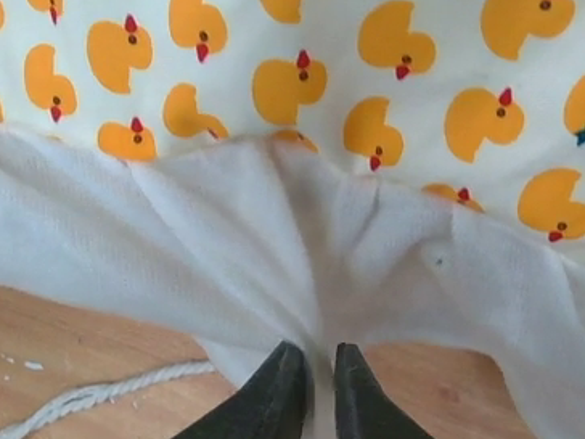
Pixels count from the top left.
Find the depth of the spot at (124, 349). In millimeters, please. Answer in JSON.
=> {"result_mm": 268}
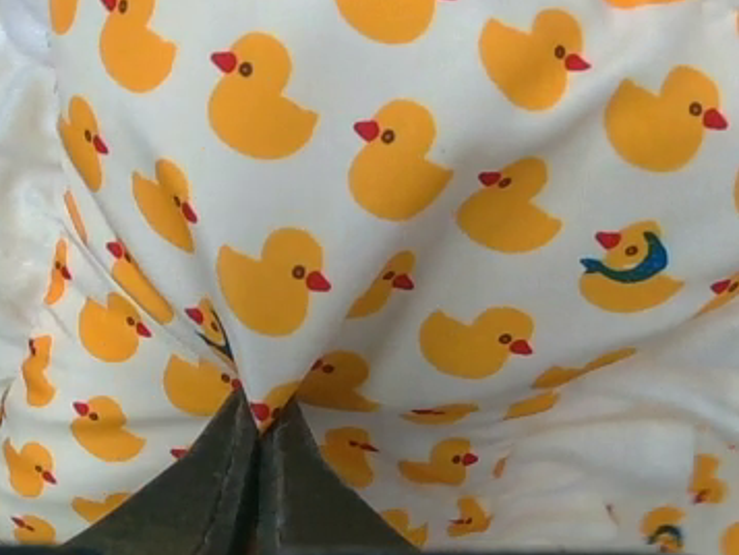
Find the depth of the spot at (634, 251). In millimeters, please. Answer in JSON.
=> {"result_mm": 146}
